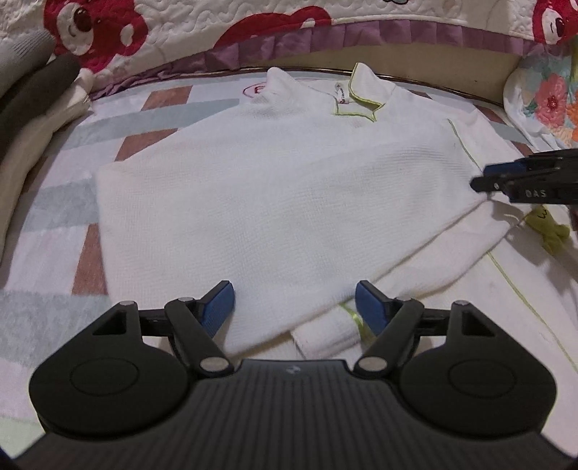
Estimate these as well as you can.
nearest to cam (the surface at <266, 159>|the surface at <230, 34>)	The surface at <266, 159>
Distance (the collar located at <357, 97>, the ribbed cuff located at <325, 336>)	32.0 cm
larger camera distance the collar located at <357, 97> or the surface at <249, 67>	The surface at <249, 67>
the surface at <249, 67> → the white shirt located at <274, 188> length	32.9 cm
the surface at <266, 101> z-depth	30.3 cm
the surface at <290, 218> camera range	20.0 cm
